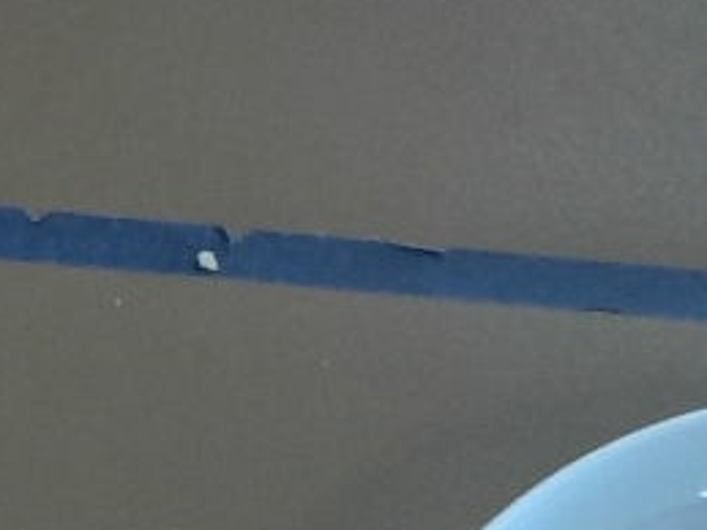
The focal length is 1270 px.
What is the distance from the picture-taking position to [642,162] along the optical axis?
23.8 centimetres

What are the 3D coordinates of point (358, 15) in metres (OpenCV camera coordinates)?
(0.001, -0.045, 0.239)

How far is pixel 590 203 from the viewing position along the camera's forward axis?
231mm

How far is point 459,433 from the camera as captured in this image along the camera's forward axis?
20.5cm

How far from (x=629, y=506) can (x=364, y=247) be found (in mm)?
60

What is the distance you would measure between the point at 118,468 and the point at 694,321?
0.102 metres

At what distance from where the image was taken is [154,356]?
0.199 m

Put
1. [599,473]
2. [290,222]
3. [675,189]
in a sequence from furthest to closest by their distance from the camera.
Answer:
1. [675,189]
2. [290,222]
3. [599,473]

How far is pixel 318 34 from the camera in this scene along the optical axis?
234 mm

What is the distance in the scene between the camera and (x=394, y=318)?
212 millimetres

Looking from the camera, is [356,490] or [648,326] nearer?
[356,490]

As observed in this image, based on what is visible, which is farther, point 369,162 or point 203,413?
point 369,162

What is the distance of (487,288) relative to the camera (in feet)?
0.714

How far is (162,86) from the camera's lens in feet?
0.729

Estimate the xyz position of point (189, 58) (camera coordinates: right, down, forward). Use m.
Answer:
(-0.029, -0.036, 0.226)

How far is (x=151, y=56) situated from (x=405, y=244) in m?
0.055

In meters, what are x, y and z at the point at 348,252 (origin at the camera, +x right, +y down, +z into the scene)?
(-0.001, -0.002, 0.215)

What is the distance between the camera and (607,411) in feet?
0.698

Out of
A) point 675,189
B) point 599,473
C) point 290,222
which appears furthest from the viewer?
point 675,189

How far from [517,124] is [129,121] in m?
0.069

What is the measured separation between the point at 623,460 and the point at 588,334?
0.035m

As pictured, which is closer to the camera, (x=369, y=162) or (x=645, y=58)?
(x=369, y=162)
